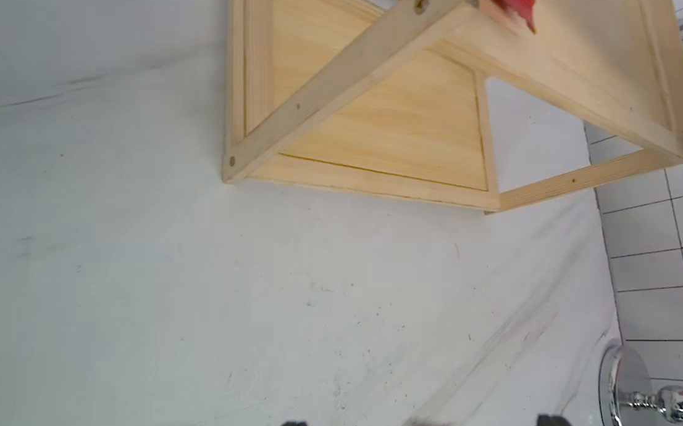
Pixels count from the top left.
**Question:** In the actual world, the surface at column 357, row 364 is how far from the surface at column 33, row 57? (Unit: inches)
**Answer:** 11.2

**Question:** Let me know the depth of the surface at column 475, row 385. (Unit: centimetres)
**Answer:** 41.7

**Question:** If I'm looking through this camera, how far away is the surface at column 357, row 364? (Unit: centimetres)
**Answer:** 34.5

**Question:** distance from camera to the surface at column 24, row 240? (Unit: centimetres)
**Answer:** 25.0

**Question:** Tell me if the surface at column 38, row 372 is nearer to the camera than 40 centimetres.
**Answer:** yes

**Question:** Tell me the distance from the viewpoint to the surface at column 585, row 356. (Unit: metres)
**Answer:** 0.554

